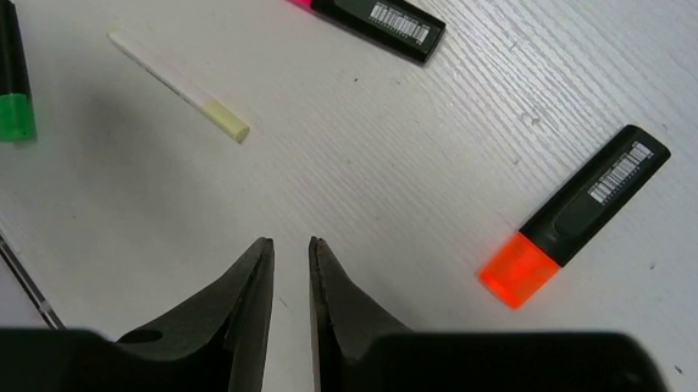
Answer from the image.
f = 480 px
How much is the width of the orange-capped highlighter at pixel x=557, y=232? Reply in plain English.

That'd be about 2.6 cm.

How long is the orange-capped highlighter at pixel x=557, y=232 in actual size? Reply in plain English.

close to 10.5 cm

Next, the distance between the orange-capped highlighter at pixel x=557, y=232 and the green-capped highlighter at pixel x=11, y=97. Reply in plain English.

My estimate is 36.9 cm.

